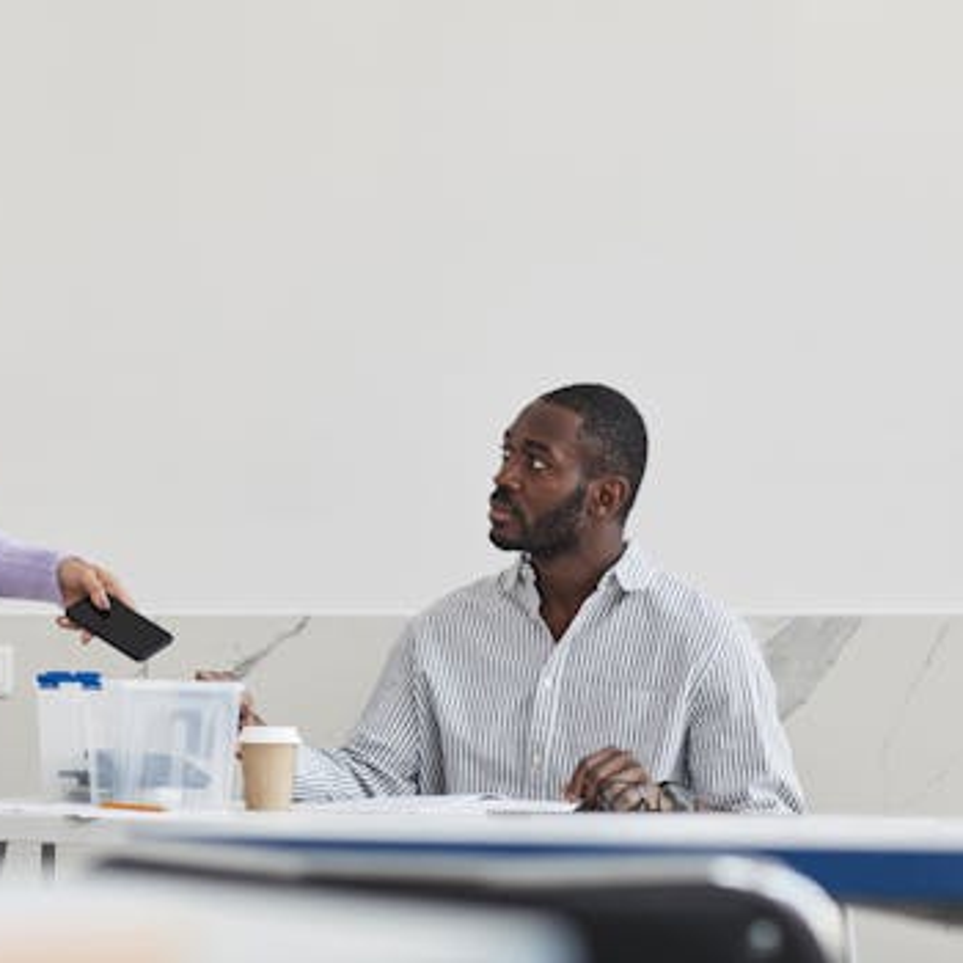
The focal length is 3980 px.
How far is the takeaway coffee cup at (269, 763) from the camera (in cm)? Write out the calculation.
Opposite edges: (269, 725), (269, 810)
True span ≈ 8.6 cm
Apparent span = 810 − 725 = 85 px
Distance = focal length × true span ÷ apparent span = 3980 × 8.6 ÷ 85 = 402.7 cm
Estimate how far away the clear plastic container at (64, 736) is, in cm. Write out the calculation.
Opposite edges: (71, 670), (58, 800)
True span ≈ 13.2 cm
Apparent span = √((71 − 58)² + (800 − 670)²) = 131 px
Distance = focal length × true span ÷ apparent span = 3980 × 13.2 ÷ 131 = 401.0 cm
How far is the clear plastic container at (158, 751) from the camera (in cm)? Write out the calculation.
Opposite edges: (90, 752), (235, 752)
True span ≈ 14.1 cm
Apparent span = 235 − 90 = 145 px
Distance = focal length × true span ÷ apparent span = 3980 × 14.1 ÷ 145 = 387.0 cm
